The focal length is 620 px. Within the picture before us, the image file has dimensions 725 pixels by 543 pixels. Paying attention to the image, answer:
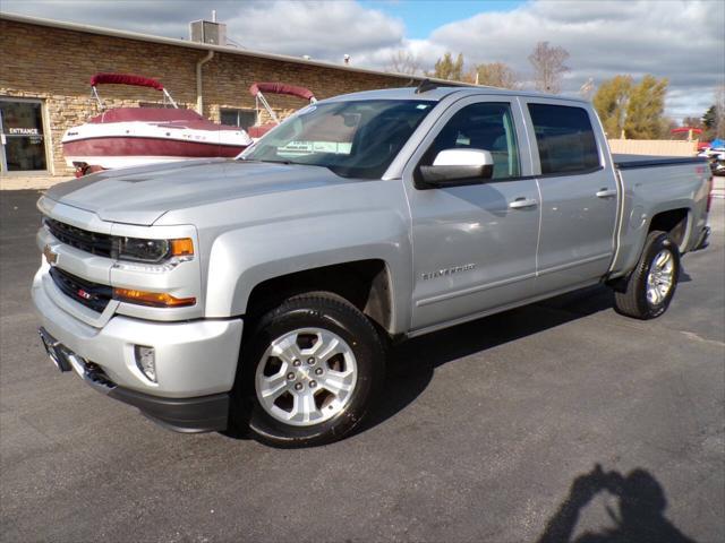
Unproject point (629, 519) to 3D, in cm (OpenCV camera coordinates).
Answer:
(116, 108, 269)

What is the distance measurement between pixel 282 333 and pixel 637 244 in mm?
3477

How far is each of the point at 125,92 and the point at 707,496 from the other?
58.4 ft

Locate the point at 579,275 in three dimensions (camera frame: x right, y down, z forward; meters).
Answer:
(1.64, 0.03, 4.65)

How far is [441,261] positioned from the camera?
11.6 feet

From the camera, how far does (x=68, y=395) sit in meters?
3.80

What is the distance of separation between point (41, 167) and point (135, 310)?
1604 cm

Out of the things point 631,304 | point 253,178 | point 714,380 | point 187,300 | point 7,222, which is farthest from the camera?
point 7,222

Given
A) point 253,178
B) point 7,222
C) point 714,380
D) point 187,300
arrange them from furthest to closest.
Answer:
point 7,222, point 714,380, point 253,178, point 187,300

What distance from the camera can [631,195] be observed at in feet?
16.1

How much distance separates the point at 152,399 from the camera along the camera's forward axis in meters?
2.73

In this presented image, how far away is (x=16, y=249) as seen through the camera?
811cm

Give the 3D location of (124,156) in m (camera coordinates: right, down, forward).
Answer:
(-4.30, -2.07, 11.11)

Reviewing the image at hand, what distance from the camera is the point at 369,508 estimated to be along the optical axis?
274cm

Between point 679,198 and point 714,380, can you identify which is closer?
point 714,380

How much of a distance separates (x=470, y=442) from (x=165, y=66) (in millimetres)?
17645

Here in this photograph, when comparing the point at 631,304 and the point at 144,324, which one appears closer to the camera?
the point at 144,324

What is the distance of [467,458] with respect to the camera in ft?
10.4

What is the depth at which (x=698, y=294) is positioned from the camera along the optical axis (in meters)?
6.77

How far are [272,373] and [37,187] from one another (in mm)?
14396

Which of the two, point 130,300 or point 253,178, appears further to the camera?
point 253,178

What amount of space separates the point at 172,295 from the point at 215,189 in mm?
630

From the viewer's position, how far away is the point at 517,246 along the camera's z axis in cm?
399
